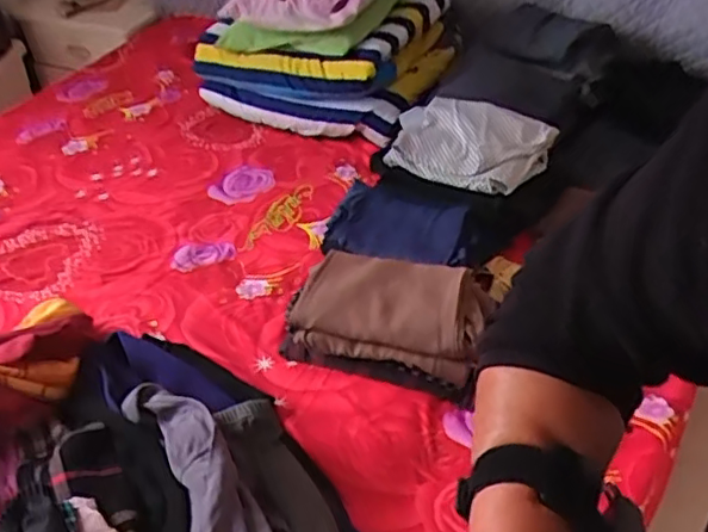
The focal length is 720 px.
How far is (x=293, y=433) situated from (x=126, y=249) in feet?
1.986

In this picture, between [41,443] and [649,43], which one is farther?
[649,43]

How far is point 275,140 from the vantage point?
5.137 ft

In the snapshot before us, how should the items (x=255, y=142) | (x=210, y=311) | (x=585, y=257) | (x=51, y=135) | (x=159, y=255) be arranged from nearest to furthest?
(x=585, y=257), (x=210, y=311), (x=159, y=255), (x=255, y=142), (x=51, y=135)

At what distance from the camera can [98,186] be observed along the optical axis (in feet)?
5.180

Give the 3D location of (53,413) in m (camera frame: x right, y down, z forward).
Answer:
(-0.422, 0.206, 1.003)

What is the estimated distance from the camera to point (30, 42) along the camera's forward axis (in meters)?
2.538

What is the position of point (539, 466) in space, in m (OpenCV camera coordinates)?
(0.090, 0.098, 0.348)

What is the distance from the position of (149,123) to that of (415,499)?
1.191 meters

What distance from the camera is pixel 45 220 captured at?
1.495 m

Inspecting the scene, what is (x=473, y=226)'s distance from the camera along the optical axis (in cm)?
123.3

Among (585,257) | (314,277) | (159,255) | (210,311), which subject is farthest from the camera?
(159,255)

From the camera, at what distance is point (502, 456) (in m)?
0.355

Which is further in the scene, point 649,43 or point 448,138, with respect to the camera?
point 649,43

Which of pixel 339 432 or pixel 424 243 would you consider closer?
pixel 339 432

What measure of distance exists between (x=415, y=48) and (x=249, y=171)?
1.444ft

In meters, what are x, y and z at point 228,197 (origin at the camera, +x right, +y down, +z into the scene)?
(-0.263, -0.144, 1.499)

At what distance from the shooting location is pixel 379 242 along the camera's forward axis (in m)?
1.216

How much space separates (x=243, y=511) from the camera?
2.586ft

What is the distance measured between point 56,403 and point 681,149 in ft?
3.085

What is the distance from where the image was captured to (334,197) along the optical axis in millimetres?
1472

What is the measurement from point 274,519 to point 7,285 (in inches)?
32.23

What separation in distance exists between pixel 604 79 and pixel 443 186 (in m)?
0.456
